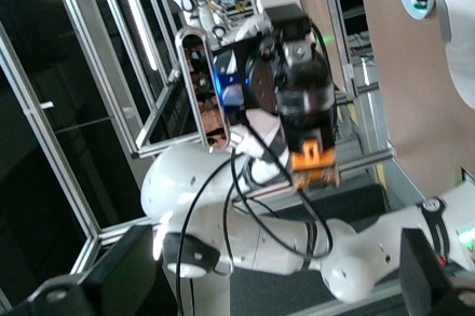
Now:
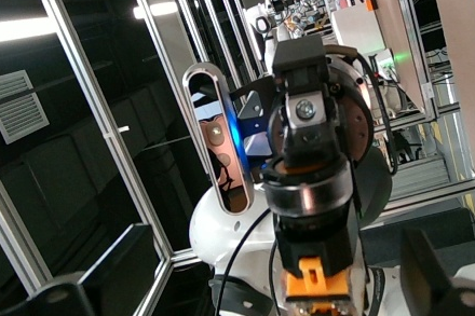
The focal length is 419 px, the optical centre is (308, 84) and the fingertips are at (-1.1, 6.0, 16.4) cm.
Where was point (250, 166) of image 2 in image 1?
[227, 113]
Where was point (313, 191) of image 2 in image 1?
[310, 97]
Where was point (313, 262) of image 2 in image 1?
[312, 142]
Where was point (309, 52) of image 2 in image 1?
[296, 13]
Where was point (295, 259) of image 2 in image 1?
[300, 144]
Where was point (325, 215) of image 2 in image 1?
[318, 115]
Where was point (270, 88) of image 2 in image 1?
[250, 46]
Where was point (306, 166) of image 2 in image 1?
[304, 84]
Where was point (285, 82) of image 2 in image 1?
[281, 33]
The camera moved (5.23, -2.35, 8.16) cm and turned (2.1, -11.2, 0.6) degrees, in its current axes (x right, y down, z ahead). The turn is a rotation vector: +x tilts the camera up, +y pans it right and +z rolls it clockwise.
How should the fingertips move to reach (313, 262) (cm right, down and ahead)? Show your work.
Match in image 1: (312, 142)
Lens distortion: small
Without the rotation = (312, 142) rotated by (-2.1, 11.2, -0.6) degrees = (396, 159)
Parallax in y = 159 - 262 = -103 px
Pixels from centre = 159 - 84 = 75 px
Depth = (focal length * move down - pixels from centre * move ahead) / parallax = (419 * (-2.35) - 75 * 8.16) / (-103) = (-984.65 - 612) / (-103) = -1596.65 / (-103) = 15.5 cm
Right of the camera = (x - centre x) * depth / focal length = (313 - 308) * 15.5 / 419 = 0.2 cm
Down from the camera = (y - centre y) * depth / focal length = (262 - 84) * 15.5 / 419 = 6.6 cm
From the fingertips = (right, down, depth) - fingertips = (0.2, 6.6, 15.5) - (-1.1, 6.0, 16.4) = (1.3, 0.6, -0.9) cm
Is that point where the fingertips would close? yes
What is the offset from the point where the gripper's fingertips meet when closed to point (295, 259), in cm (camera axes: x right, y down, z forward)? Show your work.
Match in image 1: (300, 144)
Lens distortion: small
Without the rotation = (300, 144) rotated by (-2.1, 11.2, -0.6) degrees = (384, 161)
Parallax in y = 161 - 259 = -98 px
Pixels from centre = 161 - 84 = 77 px
Depth = (focal length * move down - pixels from centre * move ahead) / parallax = (419 * (-2.35) - 77 * 8.16) / (-98) = (-984.65 - 628.32) / (-98) = -1612.97 / (-98) = 16.5 cm
Right of the camera = (x - centre x) * depth / focal length = (295 - 308) * 16.5 / 419 = -0.5 cm
Down from the camera = (y - centre y) * depth / focal length = (259 - 84) * 16.5 / 419 = 6.9 cm
From the fingertips = (right, down, depth) - fingertips = (-0.5, 6.9, 16.5) - (-1.1, 6.0, 16.4) = (0.6, 0.9, 0.1) cm
Is that point where the fingertips would close? yes
